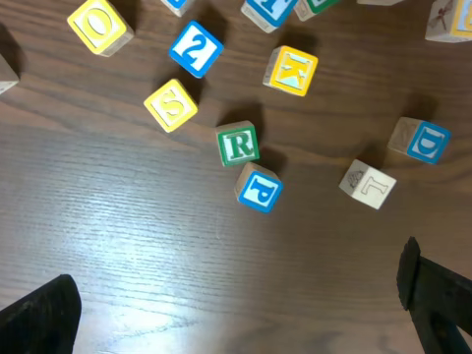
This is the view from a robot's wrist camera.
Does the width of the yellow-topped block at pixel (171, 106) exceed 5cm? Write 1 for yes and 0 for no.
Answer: 0
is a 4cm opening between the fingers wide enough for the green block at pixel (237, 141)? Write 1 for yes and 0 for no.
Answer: 1
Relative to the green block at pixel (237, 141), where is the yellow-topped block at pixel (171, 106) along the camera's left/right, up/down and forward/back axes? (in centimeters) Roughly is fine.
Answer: left: 5 / up: 2 / back: 1
